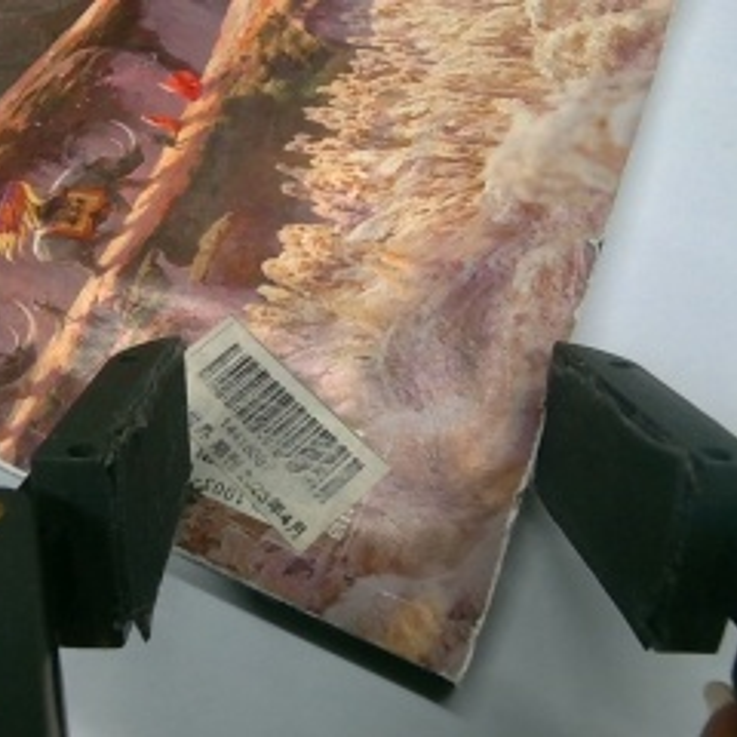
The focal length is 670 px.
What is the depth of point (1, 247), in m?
0.125
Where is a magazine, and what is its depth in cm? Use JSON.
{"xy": [274, 231], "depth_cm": 12.4}
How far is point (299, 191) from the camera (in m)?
0.130
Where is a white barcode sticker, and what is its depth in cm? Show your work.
Position in the image: (280, 428)
Endpoints: (204, 492), (306, 390)
Apparent size = √((306 - 204)² + (492 - 390)²) = 144 px
Real size ≈ 2.2 cm
Distance = focal length · real size / apparent size = 670 · 2.2 / 144 = 10.2 cm
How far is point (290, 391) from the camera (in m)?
0.104
